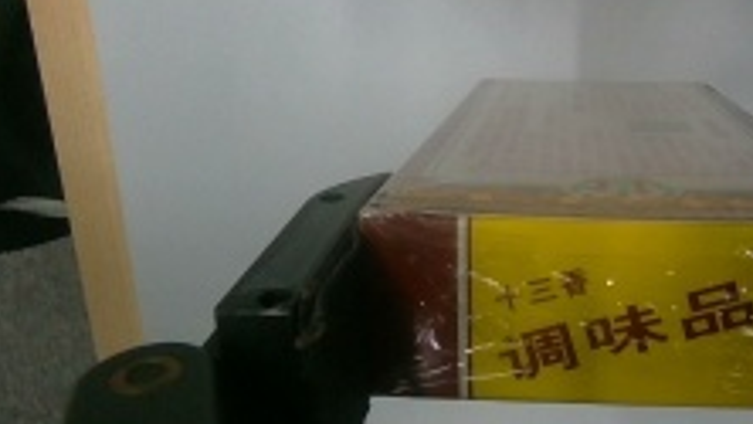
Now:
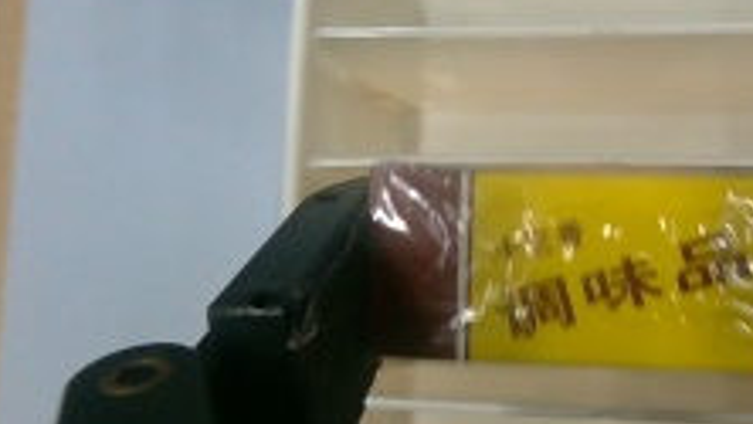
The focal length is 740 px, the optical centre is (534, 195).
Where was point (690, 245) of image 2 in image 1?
moved
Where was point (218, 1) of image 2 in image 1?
out of view
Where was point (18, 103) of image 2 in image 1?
out of view
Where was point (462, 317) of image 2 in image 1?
moved
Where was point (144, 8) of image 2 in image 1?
out of view
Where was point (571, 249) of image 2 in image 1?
moved
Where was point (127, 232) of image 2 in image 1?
out of view
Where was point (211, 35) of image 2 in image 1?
out of view
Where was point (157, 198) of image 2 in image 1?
out of view
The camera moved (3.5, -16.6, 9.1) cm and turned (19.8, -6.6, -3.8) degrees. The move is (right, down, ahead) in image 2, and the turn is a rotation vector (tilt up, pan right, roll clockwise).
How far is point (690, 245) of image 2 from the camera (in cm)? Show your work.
Match in image 1: it moved, so can't triangulate
Depth ≈ 7.5 cm
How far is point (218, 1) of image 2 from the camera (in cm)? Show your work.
Match in image 1: out of view, so can't triangulate
Depth ≈ 22.6 cm
